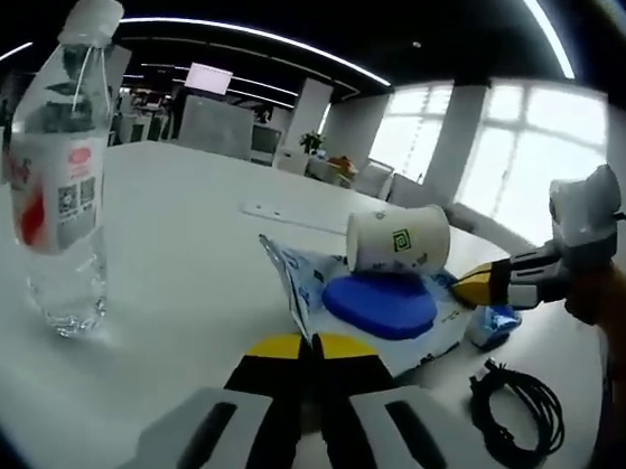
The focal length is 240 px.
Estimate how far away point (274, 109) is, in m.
5.315
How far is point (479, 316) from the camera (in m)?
0.214
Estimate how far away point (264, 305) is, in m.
0.186
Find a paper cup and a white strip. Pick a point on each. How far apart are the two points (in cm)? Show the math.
Paper cup: at (393, 240), depth ≈ 19.6 cm
White strip: at (373, 77), depth ≈ 371.8 cm
Offset in the image plane ≈ 289.8 cm
Depth offset = 371.8 - 19.6 = 352.2 cm
Total distance = sqrt(offset in the image plane^2 + depth offset^2) = sqrt(289.8^2 + 352.2^2) = 456.1 cm
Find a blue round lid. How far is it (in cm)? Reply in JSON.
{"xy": [391, 307], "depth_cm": 16.9}
